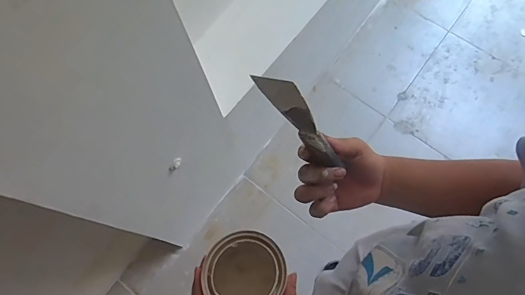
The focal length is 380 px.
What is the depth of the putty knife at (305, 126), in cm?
40.4
